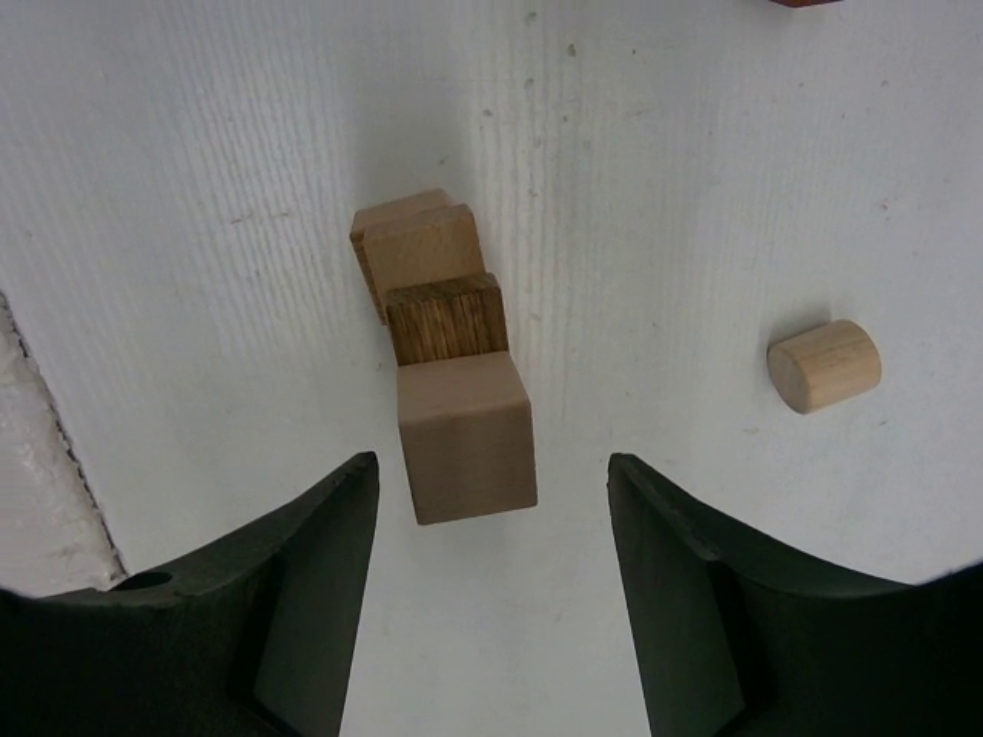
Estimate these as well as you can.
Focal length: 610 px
Tracing a straight line with your finger from the pale tan cube located at (466, 435) toward the small pale wooden cylinder located at (824, 364), do you move left or right?
Right
If someone named the wrong side of the small pale wooden cylinder located at (824, 364) for the dark grained block located at (446, 318) from the camera's view, which side would a correction say: left or right?
Left
